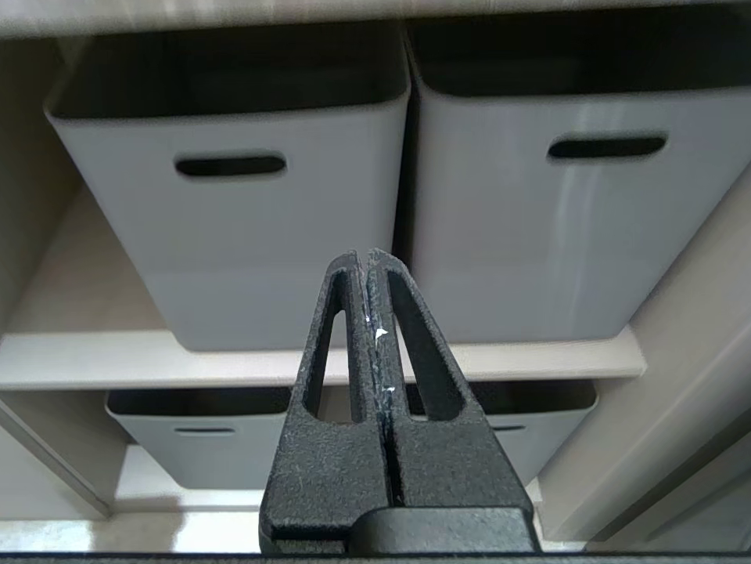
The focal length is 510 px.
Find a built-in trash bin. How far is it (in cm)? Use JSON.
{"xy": [600, 114], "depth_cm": 31.4}
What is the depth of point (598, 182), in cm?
35.7
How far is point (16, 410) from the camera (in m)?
0.592
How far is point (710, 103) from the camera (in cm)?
30.9
